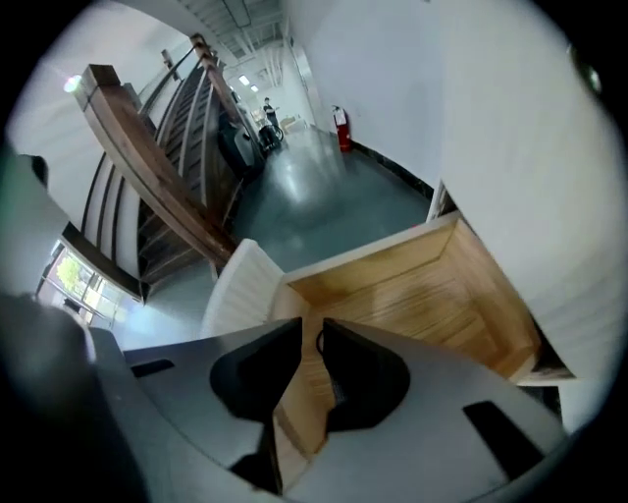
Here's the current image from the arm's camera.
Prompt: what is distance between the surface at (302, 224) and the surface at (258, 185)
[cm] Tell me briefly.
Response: Straight line: 102.0cm.

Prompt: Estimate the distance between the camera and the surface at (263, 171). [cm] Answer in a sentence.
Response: I'd say 181.1cm.

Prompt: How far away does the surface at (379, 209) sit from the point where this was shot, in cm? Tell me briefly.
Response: 74.9cm or so.

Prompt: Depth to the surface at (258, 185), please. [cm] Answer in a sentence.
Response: I'd say 153.5cm.

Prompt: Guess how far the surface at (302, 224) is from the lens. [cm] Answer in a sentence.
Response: That's 88.5cm.

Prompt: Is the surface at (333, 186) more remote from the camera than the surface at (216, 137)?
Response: no

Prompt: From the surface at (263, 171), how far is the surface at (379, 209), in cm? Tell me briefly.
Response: Straight line: 169.1cm.

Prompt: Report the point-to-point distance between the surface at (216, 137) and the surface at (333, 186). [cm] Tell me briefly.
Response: Around 143.6cm, point to point.

